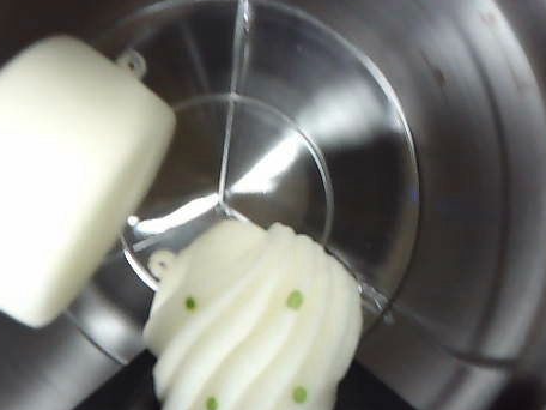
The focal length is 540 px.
how much farther is the surface at x=193, y=11 compared to the surface at x=40, y=96
Answer in a sentence.
In this image, the surface at x=193, y=11 is behind the surface at x=40, y=96 by roughly 32 mm.

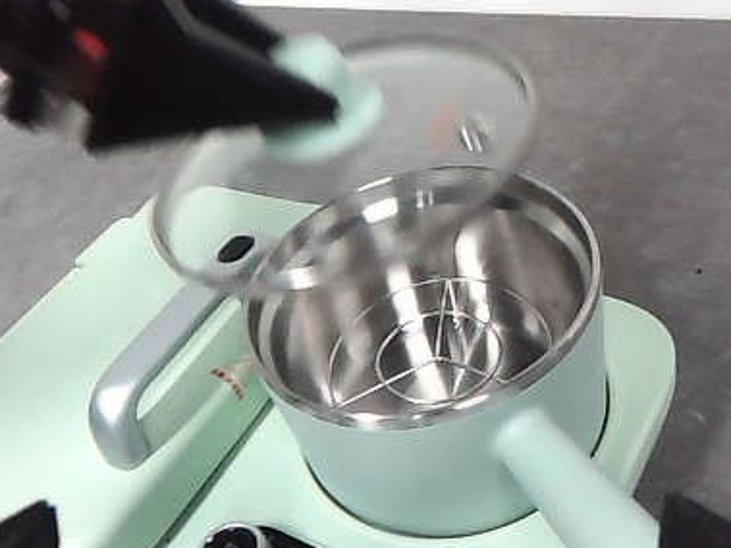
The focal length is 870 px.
how much farther is the surface at x=22, y=232 compared to the surface at x=159, y=16
Answer in a sentence.
In this image, the surface at x=22, y=232 is behind the surface at x=159, y=16 by roughly 455 mm.

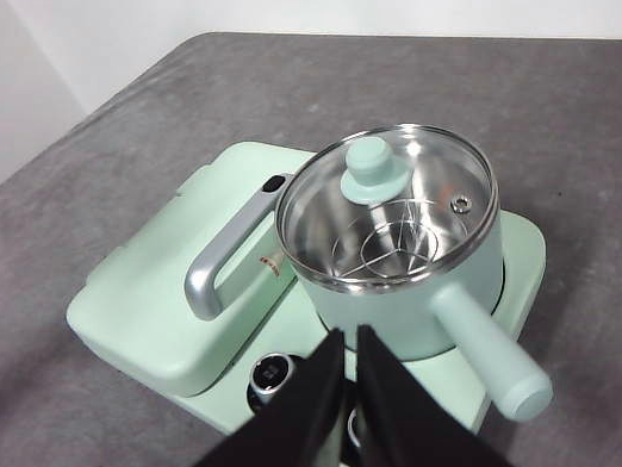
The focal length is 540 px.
how much farther is the surface at x=349, y=371 compared to the surface at x=447, y=311
Answer in a sentence.
In this image, the surface at x=349, y=371 is behind the surface at x=447, y=311 by roughly 61 mm.

